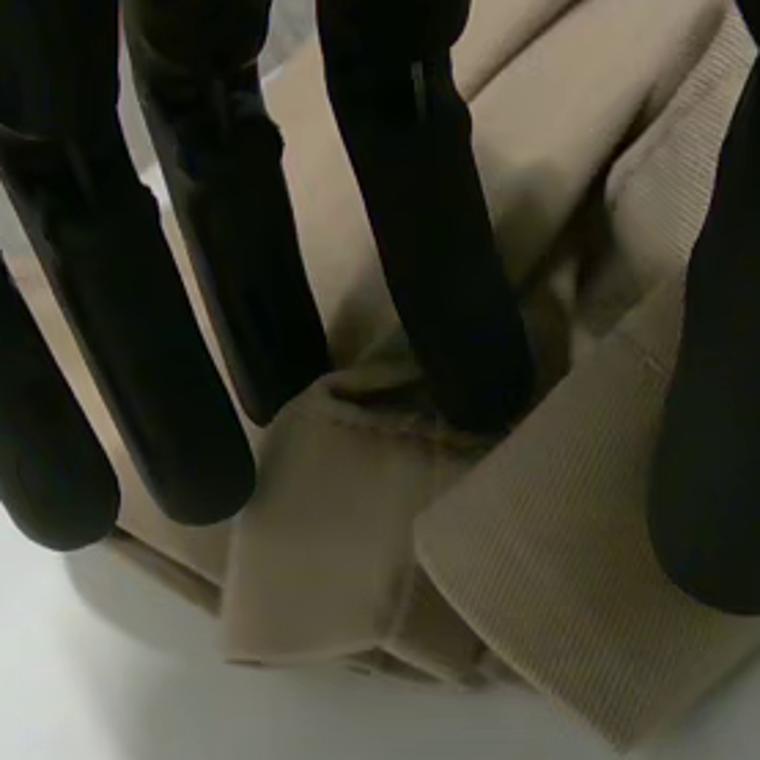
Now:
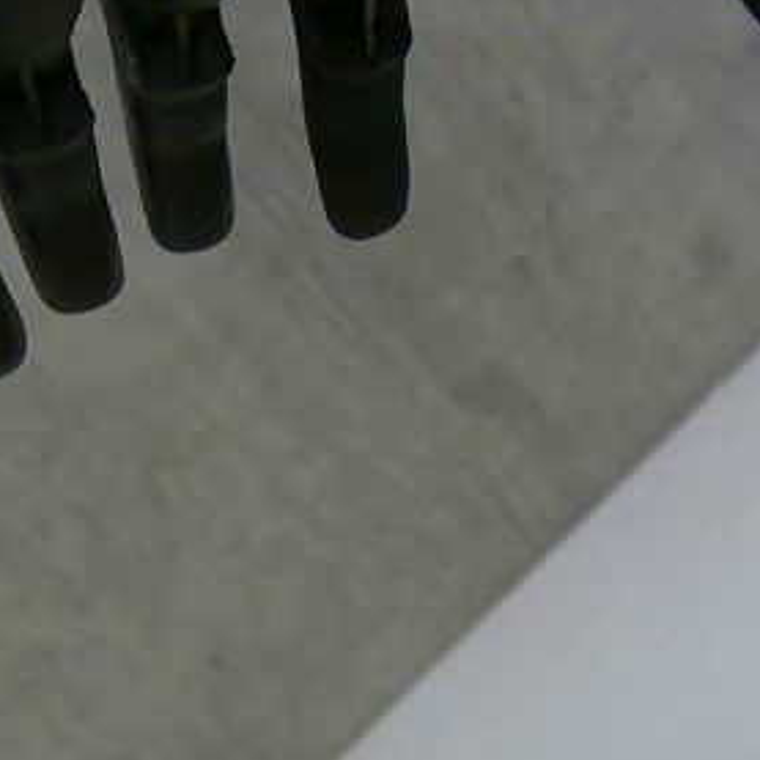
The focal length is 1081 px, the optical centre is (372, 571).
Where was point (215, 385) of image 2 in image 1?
out of view
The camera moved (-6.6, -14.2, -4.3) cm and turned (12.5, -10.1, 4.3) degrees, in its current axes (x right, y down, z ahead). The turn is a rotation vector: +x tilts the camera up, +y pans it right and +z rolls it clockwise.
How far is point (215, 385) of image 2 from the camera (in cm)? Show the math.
Match in image 1: out of view, so can't triangulate
Estimated depth ~ 63.8 cm
